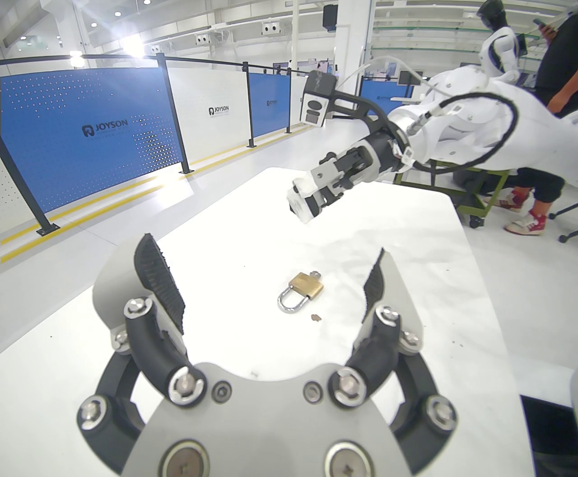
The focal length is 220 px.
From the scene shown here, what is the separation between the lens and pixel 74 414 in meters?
0.195

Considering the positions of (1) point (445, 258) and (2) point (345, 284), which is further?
(1) point (445, 258)

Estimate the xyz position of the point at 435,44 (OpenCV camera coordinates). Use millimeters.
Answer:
(3274, -3974, 3949)

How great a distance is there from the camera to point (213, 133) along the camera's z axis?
2.786 metres

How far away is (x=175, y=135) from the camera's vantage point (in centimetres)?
227.9

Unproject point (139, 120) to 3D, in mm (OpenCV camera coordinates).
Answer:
(-1231, -1110, 1922)

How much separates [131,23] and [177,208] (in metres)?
4.335

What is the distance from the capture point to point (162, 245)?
430 millimetres

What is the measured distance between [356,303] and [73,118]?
7.297 ft

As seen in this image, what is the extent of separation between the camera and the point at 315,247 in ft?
1.390

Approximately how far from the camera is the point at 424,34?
3.939m

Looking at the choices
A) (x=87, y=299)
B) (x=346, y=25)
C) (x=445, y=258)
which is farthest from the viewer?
(x=346, y=25)

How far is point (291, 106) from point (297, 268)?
4.672 m

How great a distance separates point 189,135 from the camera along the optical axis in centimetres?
247.5

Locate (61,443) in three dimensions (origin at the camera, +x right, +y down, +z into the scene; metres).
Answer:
(-0.201, 0.192, 0.173)

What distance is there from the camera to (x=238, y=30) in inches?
179.76

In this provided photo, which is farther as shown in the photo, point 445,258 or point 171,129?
point 171,129

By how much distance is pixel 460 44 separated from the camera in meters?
3.780

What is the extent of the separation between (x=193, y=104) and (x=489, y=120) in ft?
9.209

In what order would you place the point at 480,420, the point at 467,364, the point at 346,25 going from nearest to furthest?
the point at 480,420 < the point at 467,364 < the point at 346,25

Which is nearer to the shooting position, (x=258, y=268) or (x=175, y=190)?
(x=258, y=268)

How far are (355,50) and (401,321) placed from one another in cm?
553.0

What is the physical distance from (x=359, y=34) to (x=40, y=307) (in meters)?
5.747
